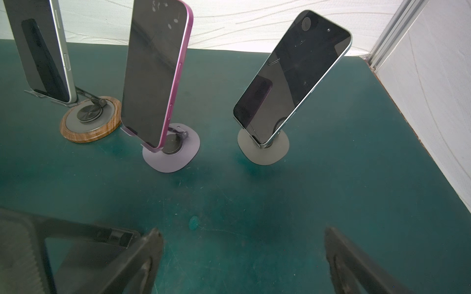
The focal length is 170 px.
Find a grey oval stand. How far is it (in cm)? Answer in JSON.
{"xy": [265, 156], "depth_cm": 26.2}
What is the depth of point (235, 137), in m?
0.281
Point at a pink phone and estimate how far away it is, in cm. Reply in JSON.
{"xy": [162, 18], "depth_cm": 15.3}
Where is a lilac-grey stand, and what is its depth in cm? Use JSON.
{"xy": [179, 151], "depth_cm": 25.9}
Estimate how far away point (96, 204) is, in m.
0.214
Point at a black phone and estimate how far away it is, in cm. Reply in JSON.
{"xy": [314, 43], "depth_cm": 18.0}
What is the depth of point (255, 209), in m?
0.220
